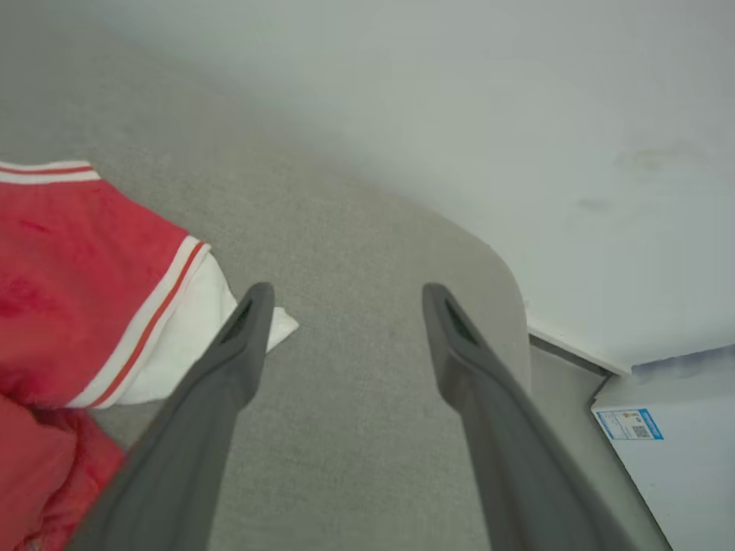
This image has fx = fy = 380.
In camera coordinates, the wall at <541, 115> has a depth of 417 mm.
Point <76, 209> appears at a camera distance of 212 mm.
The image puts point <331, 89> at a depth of 432 mm.
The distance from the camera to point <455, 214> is 562 mm.
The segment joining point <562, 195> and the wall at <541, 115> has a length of 125 mm.
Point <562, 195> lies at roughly 499 mm from the camera.
